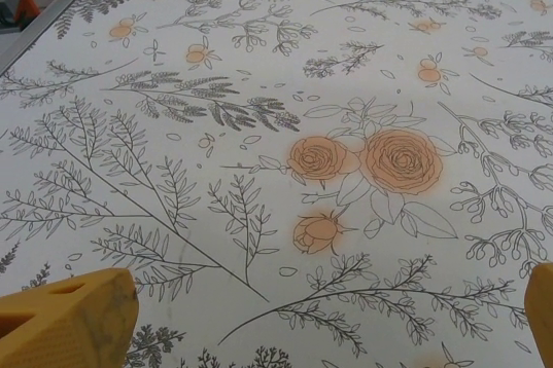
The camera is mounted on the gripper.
(1) The sheet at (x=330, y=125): nearer than 70 millimetres to the end effector's fingertips? (yes/no)
Solution: No
